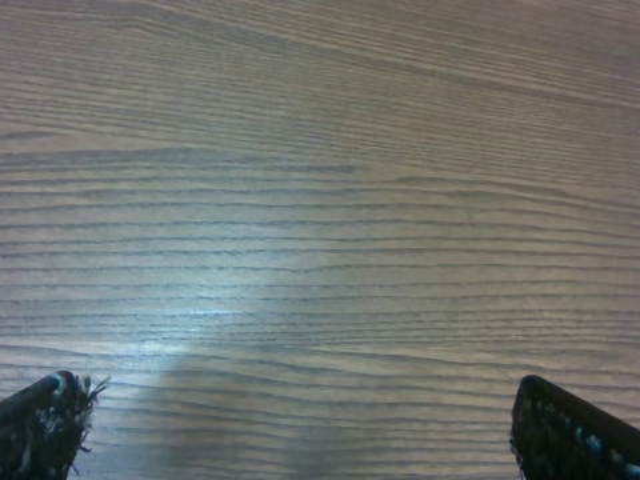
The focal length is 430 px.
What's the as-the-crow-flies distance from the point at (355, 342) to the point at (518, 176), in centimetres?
about 17.9 cm

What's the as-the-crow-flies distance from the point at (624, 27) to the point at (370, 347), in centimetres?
about 38.5 cm

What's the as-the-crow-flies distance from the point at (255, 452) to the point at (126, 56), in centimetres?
about 25.5 cm

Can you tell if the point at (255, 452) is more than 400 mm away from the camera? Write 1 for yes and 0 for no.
0

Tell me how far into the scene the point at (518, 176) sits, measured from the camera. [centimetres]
about 32.7 cm

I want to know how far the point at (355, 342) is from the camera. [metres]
about 0.264 m

